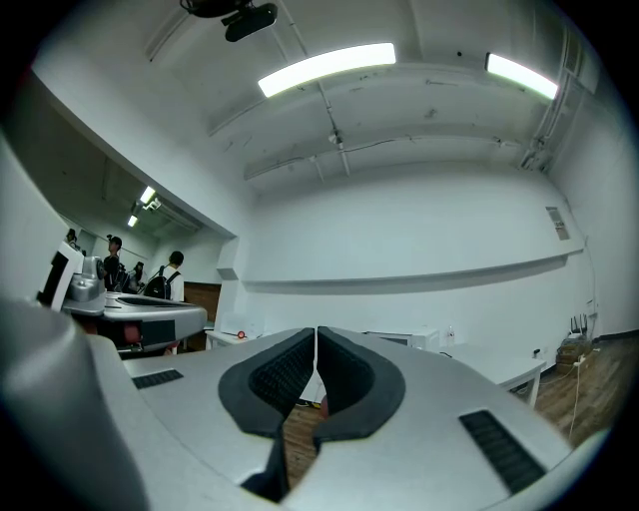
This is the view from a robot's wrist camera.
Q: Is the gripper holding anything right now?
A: No, there is nothing between its black jaws.
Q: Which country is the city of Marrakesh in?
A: Morocco
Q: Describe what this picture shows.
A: A fisheye view over a grey gripper with black jaws shows a white room with long ceiling lights, white tables along the wall, and a few people and another grey machine on the left.
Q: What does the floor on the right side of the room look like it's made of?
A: It looks like wood or wood-effect planks.
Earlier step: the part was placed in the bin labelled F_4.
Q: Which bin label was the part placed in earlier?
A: F_4
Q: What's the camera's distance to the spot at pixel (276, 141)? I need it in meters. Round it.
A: 1.9
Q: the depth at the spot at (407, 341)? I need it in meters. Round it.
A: 0.7
